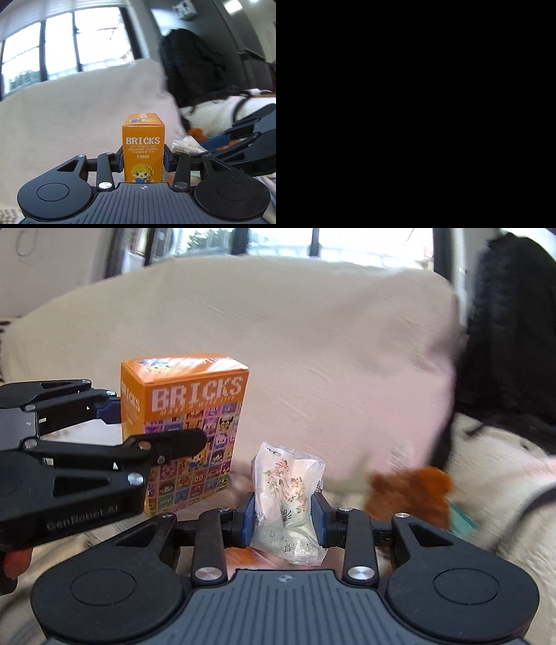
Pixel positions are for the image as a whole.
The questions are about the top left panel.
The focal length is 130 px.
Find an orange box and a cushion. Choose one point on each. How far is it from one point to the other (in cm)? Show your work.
Orange box: at (143, 147), depth: about 10.9 cm
Cushion: at (68, 112), depth: about 42.5 cm
Gap across the image: about 27.9 cm
Depth gap = 42.5 - 10.9 = 31.6 cm
Distance = sqrt(gap across the image^2 + depth gap^2) = sqrt(27.9^2 + 31.6^2) = 42.2 cm
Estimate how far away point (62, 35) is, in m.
0.82
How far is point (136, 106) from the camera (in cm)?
51.2
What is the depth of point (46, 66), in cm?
77.9
